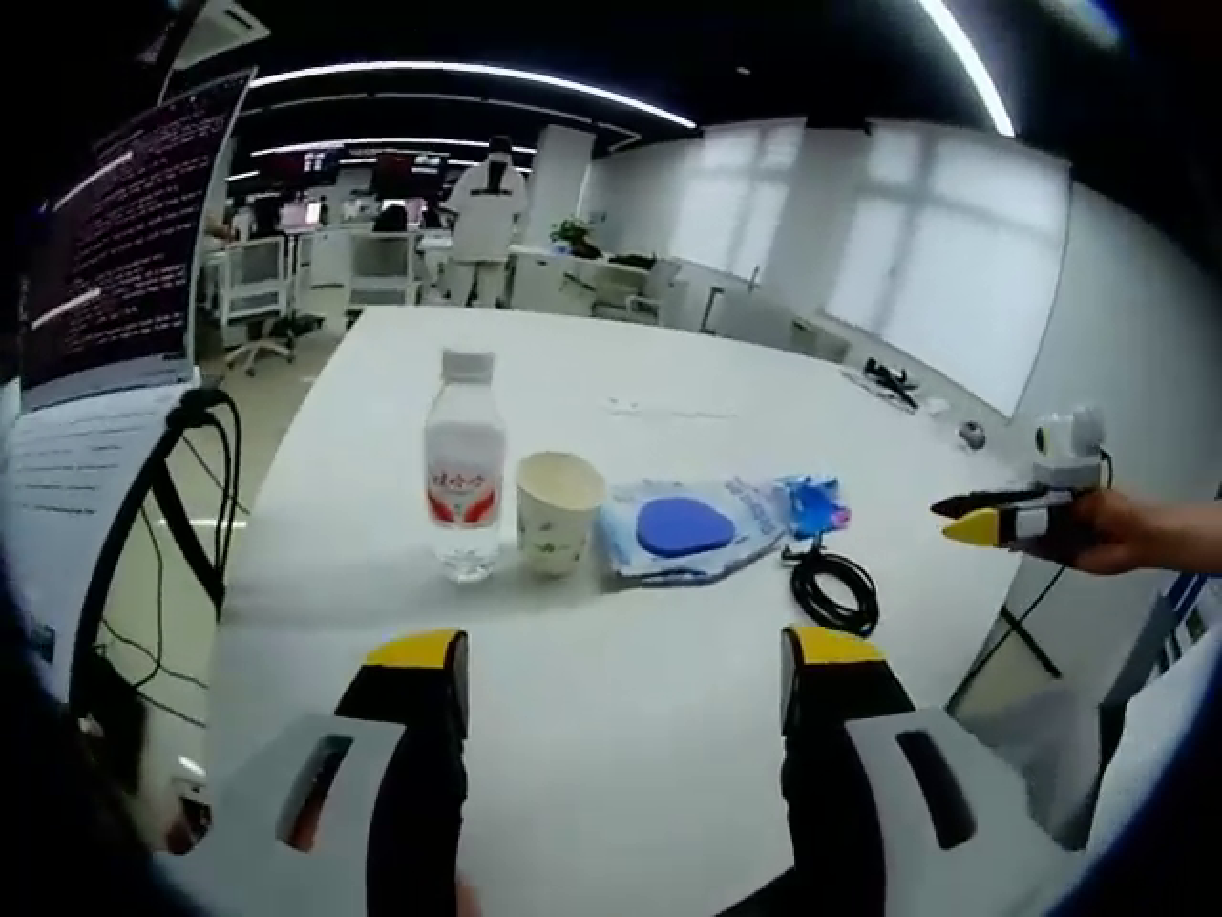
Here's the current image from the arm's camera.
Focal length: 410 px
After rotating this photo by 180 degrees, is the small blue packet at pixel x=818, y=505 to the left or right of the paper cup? left
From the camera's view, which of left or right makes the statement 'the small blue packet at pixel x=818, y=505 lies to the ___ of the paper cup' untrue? left
